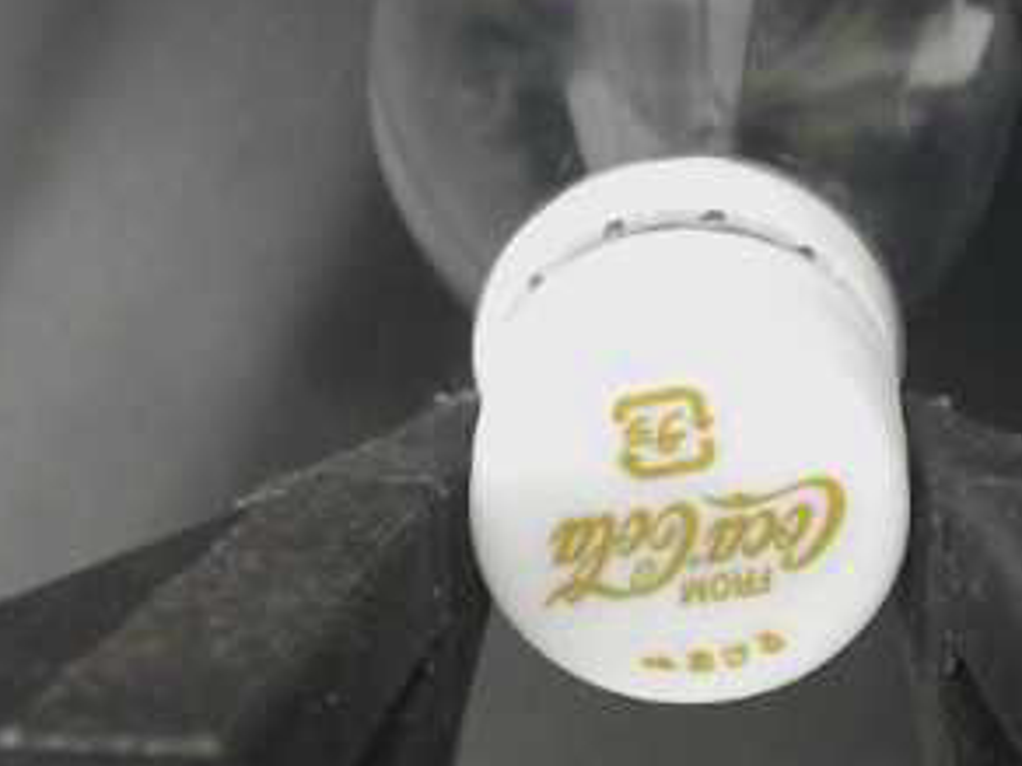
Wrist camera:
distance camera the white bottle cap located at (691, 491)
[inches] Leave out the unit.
5.6
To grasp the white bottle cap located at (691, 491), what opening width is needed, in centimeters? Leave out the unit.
2.7
